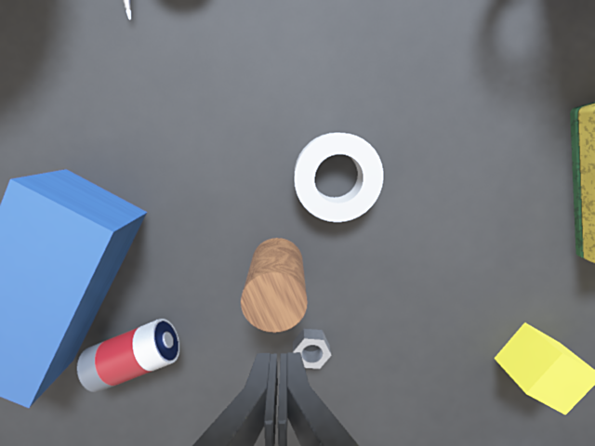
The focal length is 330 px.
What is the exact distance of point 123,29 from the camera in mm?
206

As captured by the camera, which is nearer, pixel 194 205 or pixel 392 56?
pixel 392 56

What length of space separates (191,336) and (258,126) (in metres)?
0.170

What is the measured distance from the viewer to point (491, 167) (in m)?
0.235

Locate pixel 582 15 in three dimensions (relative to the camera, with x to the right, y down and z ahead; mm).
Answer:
(180, -131, 211)

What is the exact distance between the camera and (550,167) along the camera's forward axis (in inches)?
9.29

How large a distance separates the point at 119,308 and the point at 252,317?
0.128 metres

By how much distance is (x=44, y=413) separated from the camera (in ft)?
0.920

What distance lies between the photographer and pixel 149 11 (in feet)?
0.668

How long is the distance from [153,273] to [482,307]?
0.256 meters

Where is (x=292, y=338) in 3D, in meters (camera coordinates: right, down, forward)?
(-0.004, 0.093, 0.268)

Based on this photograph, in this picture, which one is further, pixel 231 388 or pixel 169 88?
pixel 231 388

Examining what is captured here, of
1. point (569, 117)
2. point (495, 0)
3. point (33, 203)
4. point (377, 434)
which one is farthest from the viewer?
point (377, 434)

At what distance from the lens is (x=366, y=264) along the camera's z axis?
0.827 feet

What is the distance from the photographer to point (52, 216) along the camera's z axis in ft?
0.617

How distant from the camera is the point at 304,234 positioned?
0.244m

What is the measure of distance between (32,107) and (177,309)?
0.551 ft

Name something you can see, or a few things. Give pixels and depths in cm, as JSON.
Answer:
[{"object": "nut", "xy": [315, 355], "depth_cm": 26.6}, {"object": "cylinder", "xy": [275, 286], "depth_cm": 18.8}, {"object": "battery", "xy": [128, 356], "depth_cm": 23.2}, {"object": "block", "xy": [55, 273], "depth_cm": 19.7}]
